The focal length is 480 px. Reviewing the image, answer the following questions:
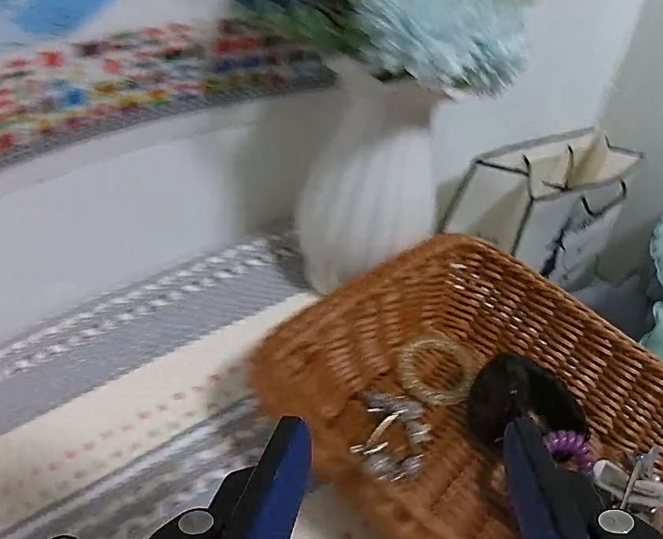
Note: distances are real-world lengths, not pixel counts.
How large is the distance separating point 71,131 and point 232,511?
239mm

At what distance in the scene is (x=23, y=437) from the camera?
231 mm

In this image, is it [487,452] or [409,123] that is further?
[409,123]

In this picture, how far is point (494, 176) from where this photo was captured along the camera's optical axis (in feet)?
1.543

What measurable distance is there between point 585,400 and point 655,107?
0.588m

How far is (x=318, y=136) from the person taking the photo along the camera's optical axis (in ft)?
1.203

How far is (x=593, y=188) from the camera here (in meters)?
0.479

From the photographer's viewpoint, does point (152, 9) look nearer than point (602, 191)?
Yes

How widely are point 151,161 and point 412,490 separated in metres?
0.246

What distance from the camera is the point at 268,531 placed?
83mm

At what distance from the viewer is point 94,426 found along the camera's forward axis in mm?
248

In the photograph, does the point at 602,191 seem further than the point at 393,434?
Yes

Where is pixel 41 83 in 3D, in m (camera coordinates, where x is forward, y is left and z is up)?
(0.212, 0.159, 0.099)

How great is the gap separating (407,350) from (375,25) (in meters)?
0.187

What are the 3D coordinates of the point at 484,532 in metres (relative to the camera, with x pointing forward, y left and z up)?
(0.208, -0.073, -0.132)

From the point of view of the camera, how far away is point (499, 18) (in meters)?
0.218

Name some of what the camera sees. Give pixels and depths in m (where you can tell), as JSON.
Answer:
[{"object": "white vase", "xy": [368, 204], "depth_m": 0.284}, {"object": "pale beaded bracelet", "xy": [436, 371]}]

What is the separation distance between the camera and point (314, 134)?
364 millimetres
